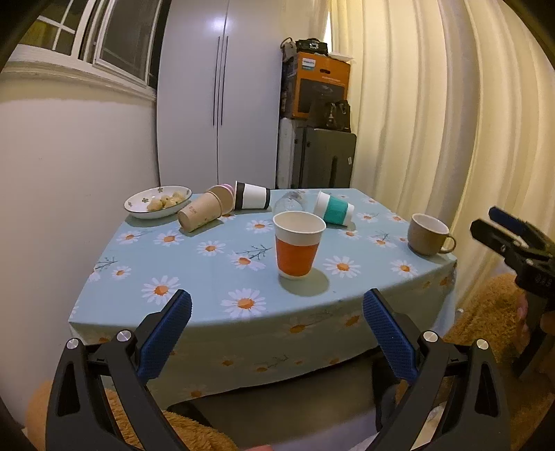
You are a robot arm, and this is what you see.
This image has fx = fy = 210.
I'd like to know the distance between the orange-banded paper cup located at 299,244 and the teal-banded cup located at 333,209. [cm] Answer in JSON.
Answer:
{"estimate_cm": 22.5}
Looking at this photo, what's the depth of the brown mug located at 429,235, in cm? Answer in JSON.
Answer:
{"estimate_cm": 37.2}
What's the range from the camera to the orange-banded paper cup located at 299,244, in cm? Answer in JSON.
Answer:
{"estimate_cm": 29.4}
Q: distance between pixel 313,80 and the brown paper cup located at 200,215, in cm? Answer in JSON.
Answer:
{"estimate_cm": 141.2}
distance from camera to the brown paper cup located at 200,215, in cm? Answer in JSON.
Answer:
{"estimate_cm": 43.4}
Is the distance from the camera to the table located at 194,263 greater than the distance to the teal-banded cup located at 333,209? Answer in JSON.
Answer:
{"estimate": false}
